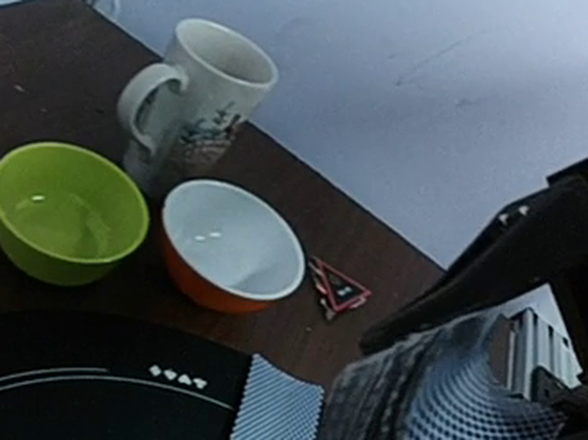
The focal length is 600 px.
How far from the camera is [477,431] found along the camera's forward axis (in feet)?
0.453

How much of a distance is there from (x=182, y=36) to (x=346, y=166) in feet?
1.082

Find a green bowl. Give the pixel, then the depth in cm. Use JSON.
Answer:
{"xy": [69, 211], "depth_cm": 43.0}

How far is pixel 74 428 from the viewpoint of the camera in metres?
0.328

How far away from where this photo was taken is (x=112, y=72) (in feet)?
2.046

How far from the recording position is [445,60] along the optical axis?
2.166ft

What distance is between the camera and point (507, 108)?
0.657 metres

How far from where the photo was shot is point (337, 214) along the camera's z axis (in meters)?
0.666

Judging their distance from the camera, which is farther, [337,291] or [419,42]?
[419,42]

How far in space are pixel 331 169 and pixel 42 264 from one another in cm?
45.3

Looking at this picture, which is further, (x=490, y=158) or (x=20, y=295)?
(x=490, y=158)

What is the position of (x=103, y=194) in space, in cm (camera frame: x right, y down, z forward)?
(-14.2, -1.9, 43.7)

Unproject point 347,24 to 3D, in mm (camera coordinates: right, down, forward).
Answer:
(61, -229, 680)

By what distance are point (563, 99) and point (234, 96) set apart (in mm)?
395

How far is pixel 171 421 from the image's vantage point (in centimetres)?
36.8

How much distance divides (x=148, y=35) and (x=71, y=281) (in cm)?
47.9

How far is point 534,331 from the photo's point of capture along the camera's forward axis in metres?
0.717

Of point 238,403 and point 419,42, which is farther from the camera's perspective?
point 419,42
